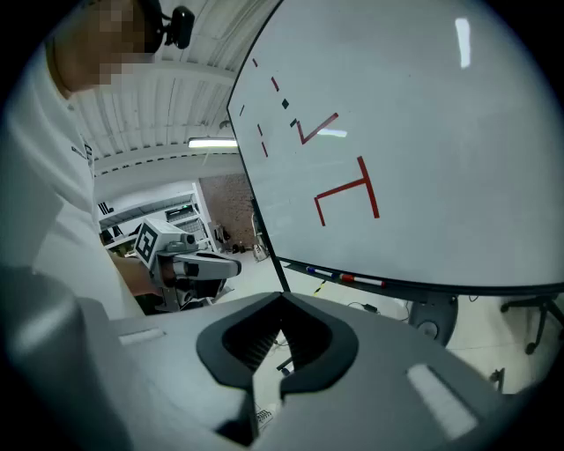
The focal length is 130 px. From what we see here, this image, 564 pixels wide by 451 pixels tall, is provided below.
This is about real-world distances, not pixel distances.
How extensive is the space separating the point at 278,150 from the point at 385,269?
437 millimetres

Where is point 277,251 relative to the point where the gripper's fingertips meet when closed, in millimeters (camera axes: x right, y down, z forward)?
(-16, 78, 531)

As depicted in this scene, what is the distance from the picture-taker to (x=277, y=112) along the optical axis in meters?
0.329

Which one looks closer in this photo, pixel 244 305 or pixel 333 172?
pixel 244 305

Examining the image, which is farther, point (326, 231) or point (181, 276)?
point (326, 231)

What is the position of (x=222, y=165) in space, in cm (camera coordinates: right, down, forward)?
(-150.7, -151.3, 304.3)

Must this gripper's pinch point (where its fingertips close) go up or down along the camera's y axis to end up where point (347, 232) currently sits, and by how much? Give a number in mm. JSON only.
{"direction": "up", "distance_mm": 36}

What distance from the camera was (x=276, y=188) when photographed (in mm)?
471

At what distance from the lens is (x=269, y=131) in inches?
15.35

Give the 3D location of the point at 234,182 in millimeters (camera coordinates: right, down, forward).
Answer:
(-1661, -1481, 4424)

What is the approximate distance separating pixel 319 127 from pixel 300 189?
0.568 feet

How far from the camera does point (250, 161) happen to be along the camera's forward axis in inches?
22.02

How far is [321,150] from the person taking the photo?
0.899ft

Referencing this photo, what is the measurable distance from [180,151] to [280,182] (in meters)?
2.917

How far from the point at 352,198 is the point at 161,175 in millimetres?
3570

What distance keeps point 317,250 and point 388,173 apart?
28.1cm

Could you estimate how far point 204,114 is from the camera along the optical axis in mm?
1573

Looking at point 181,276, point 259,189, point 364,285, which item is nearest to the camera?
point 181,276

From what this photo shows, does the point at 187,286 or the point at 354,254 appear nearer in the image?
the point at 187,286

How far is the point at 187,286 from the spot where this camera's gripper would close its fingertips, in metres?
0.186

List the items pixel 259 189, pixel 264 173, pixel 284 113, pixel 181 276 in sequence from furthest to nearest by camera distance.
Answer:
1. pixel 259 189
2. pixel 264 173
3. pixel 284 113
4. pixel 181 276

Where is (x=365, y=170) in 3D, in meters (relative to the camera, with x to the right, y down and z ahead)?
(0.155, -0.101, 0.214)

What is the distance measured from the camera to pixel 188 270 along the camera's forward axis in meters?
0.167

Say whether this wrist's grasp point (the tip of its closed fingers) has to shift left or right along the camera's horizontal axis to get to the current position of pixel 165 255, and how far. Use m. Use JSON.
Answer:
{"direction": "left", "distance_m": 0.167}

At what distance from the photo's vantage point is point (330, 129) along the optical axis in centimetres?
23.4

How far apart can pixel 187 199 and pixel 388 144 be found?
2.880m

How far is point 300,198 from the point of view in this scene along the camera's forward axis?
0.389 metres
